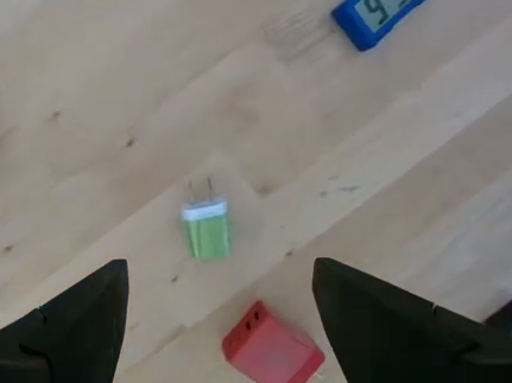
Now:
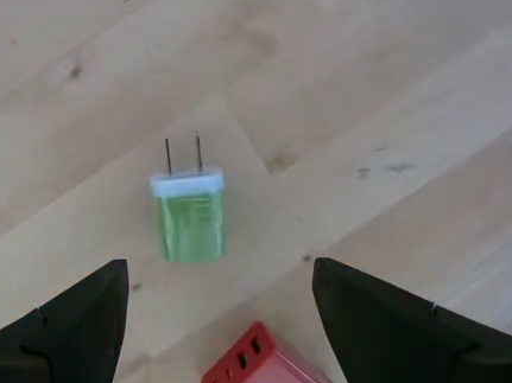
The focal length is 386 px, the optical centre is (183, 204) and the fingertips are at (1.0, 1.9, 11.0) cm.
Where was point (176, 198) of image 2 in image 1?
[198, 219]
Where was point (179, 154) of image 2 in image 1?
[198, 190]
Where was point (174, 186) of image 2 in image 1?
[196, 212]
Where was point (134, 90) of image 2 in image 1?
[167, 152]
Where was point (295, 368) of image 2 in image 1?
[286, 330]
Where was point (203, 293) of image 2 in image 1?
[219, 281]
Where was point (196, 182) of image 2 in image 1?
[209, 208]
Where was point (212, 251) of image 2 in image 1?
[223, 253]
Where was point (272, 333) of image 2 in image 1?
[268, 307]
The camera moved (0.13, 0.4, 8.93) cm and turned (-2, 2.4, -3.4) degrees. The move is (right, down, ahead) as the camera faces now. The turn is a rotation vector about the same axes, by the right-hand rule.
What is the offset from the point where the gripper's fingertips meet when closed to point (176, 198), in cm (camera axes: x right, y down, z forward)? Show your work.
Same point in image 1: (198, 219)
Lens distortion: small
With the camera's turn undone = (198, 219) rotated by (2, -2.4, 3.4) degrees = (181, 206)
Disparity in y = 206 - 198 = 8 px, too small to triangulate
Depth ≈ 14.5 cm
Right of the camera = (x - centre x) × depth / focal length = (176 - 183) × 14.5 / 386 = -0.3 cm
Down from the camera = (y - centre y) × depth / focal length = (198 - 204) × 14.5 / 386 = -0.2 cm
From the fingertips = (right, down, depth) - fingertips = (-0.3, -0.2, 14.5) - (1.0, 1.9, 11.0) = (-1.3, -2.1, 3.5) cm
Between the fingers? no
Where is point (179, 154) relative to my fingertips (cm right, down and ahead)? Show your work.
Same point in image 1: (198, 190)
Lens distortion: small
With the camera's turn undone = (198, 190) rotated by (2, -2.4, 3.4) degrees = (183, 177)
Disparity in y = 177 - 154 = 23 px
Pixels from centre = 177 - 204 = -27 px
Depth = (focal length × move down - pixels from centre × move ahead) / disparity = (386 × 0.4 - (-27) × 8.93) / 23 = (154.4 - (-241.11)) / 23 = 395.51 / 23 = 17.2 cm
Right of the camera = (x - centre x) × depth / focal length = (179 - 183) × 17.2 / 386 = -0.2 cm
Down from the camera = (y - centre y) × depth / focal length = (154 - 204) × 17.2 / 386 = -2.2 cm
From the fingertips = (right, down, depth) - fingertips = (-0.2, -2.2, 17.2) - (1.0, 1.9, 11.0) = (-1.2, -4.1, 6.2) cm
Between the fingers? no
